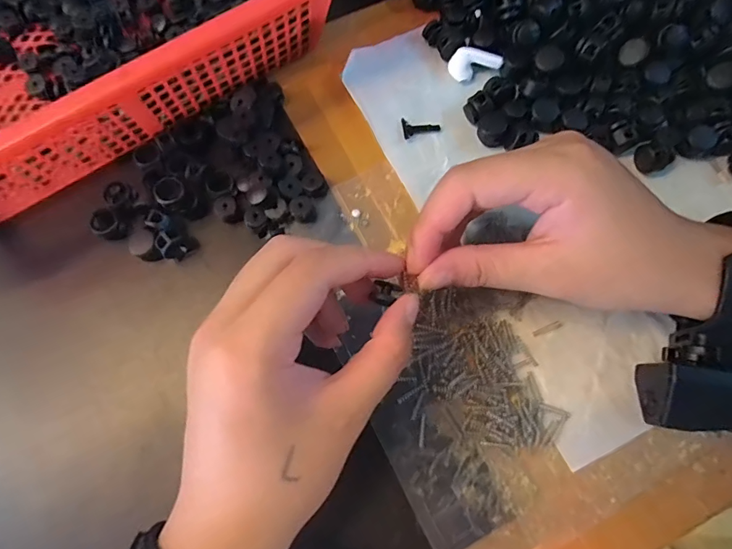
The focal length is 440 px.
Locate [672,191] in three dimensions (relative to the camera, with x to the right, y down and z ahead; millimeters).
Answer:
(182, -50, 261)

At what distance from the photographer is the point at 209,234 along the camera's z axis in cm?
26.7

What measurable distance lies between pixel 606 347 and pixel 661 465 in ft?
0.202

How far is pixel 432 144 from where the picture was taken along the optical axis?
26.9cm

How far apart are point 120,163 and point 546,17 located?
0.273m

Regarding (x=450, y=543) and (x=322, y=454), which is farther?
(x=450, y=543)

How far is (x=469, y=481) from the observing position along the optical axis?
21.9 cm

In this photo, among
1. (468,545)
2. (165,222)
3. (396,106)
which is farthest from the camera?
(396,106)

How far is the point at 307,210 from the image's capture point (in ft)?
0.824

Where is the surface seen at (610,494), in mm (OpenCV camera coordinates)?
(119, 108, 215)

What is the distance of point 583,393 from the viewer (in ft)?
0.748

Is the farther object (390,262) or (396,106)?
(396,106)

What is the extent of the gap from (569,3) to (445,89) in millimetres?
85

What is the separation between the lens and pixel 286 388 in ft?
0.508

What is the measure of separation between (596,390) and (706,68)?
19.7cm

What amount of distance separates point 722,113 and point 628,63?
5.9 cm

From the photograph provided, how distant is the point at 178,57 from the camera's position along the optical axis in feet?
0.722

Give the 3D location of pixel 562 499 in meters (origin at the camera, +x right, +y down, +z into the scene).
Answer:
(0.096, 0.110, 0.215)

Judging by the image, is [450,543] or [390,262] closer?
[390,262]

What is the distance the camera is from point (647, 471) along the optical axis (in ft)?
0.713

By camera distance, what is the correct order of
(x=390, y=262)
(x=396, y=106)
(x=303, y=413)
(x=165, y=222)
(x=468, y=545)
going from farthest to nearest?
(x=396, y=106) > (x=165, y=222) > (x=468, y=545) > (x=390, y=262) > (x=303, y=413)

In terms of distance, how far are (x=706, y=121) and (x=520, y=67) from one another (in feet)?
0.358

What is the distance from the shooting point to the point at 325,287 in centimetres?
16.4
